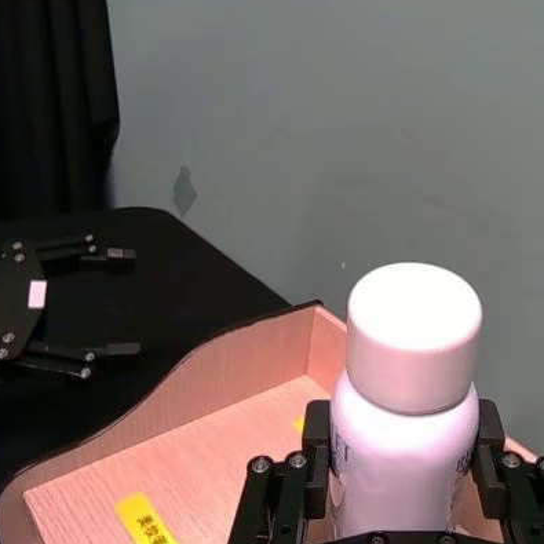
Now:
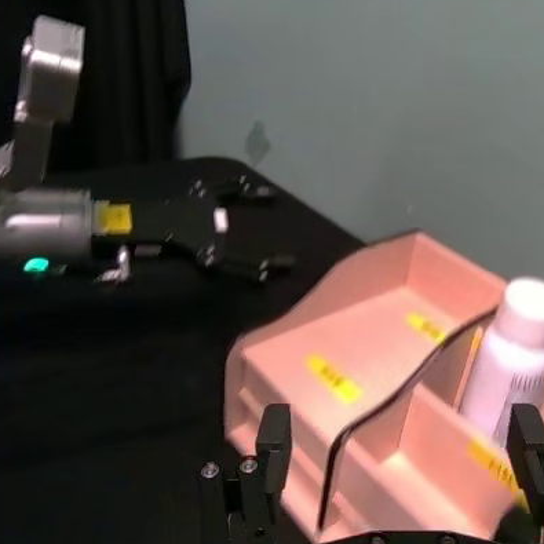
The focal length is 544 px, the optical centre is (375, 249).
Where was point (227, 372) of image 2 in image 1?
[1, 525]
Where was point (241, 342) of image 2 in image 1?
[21, 480]
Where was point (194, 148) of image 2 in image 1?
[124, 197]
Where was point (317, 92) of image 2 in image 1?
[240, 132]
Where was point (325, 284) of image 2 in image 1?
[170, 383]
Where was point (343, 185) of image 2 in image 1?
[271, 238]
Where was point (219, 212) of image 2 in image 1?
[36, 285]
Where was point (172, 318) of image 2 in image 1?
[10, 418]
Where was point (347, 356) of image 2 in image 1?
[190, 492]
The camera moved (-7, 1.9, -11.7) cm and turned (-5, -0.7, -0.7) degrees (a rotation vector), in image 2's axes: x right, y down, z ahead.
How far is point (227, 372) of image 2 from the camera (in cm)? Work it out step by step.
Match in image 1: (1, 525)
Lens distortion: small
With the camera's turn undone = (1, 525) rotated by (5, 0.7, 0.7) degrees = (22, 462)
Disparity in x = 22 - 227 = -205 px
Pixels from centre = 22 - 375 = -353 px
Depth = (focal length * move right - pixels from centre * move ahead) / disparity = (544 * (-7) - (-353) * (-11.7)) / (-205) = (-3808 - 4130.1) / (-205) = -7938.1 / (-205) = 38.7 cm
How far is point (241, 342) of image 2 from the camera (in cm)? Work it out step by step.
Match in image 1: (21, 480)
Lens distortion: small
With the camera's turn undone = (21, 480) rotated by (5, 0.7, 0.7) degrees = (39, 420)
Disparity in x = 39 - 241 = -202 px
Pixels from centre = 39 - 375 = -336 px
Depth = (focal length * move right - pixels from centre * move ahead) / disparity = (544 * (-7) - (-336) * (-11.7)) / (-202) = (-3808 - 3931.2) / (-202) = -7739.2 / (-202) = 38.3 cm
